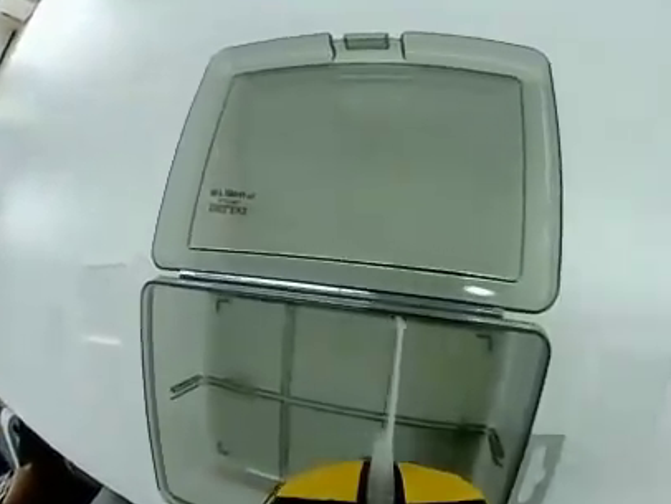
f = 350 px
> Range to the surface at column 551, row 453? A rough figure will do. Use a full sentence.
In this image, the depth of the surface at column 551, row 453 is roughly 96 millimeters.
> What's the depth of the surface at column 73, row 258 in this frame? A rough figure will do. Use a full sentence.
The camera is separated from the surface at column 73, row 258 by 220 millimeters.
> Is the surface at column 405, row 451 out past 200 millimeters from the camera? Answer yes or no.
No.
> Now find how far the surface at column 551, row 453 is from the surface at column 177, row 382. A rough figure will do. Use a full sentence.
Between the surface at column 177, row 382 and the surface at column 551, row 453, the distance is 174 millimeters.
